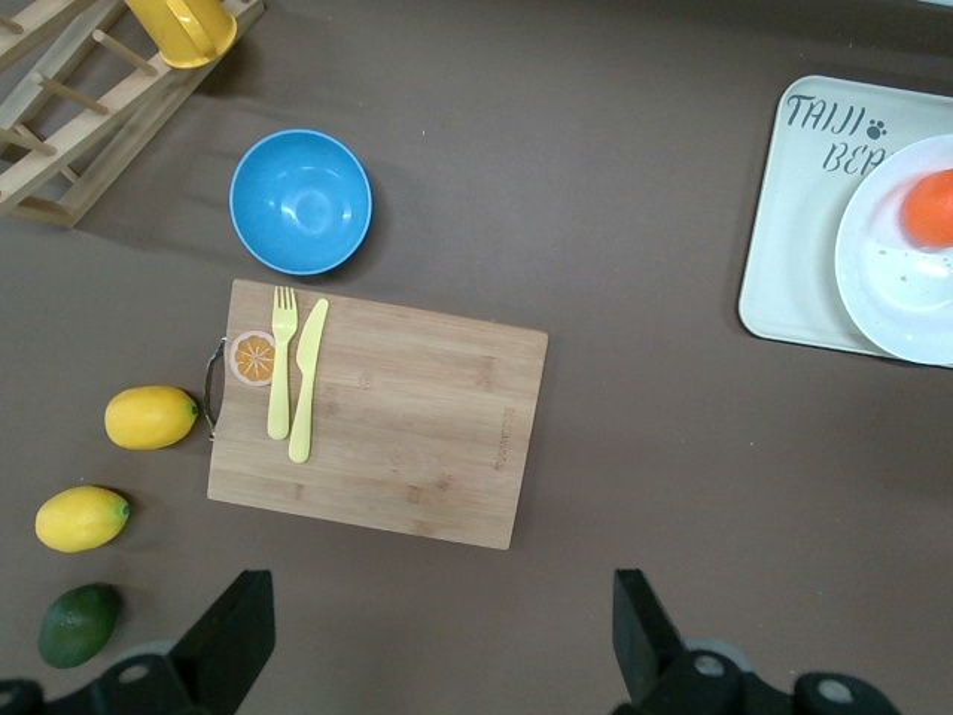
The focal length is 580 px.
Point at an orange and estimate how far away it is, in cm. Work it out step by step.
Pixel: (928, 204)
Opposite edges: (926, 176), (926, 246)
Span in pixels = 246 - 176 = 70 px
Real span ≈ 6.8 cm
Distance = focal length * real span / span in pixels = 580 * 6.8 / 70 = 56.3 cm
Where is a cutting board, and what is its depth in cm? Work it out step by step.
Pixel: (425, 395)
Opposite edges: (223, 388), (528, 442)
Span in pixels = sqrt((528 - 223)^2 + (442 - 388)^2) = 310 px
Real span ≈ 32.5 cm
Distance = focal length * real span / span in pixels = 580 * 32.5 / 310 = 60.8 cm
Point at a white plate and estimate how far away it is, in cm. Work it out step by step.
Pixel: (895, 283)
Opposite edges: (894, 154), (894, 355)
Span in pixels = 355 - 154 = 201 px
Real span ≈ 20.6 cm
Distance = focal length * real span / span in pixels = 580 * 20.6 / 201 = 59.4 cm
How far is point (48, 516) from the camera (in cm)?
57.4
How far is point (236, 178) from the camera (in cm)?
54.5
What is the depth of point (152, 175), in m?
0.596
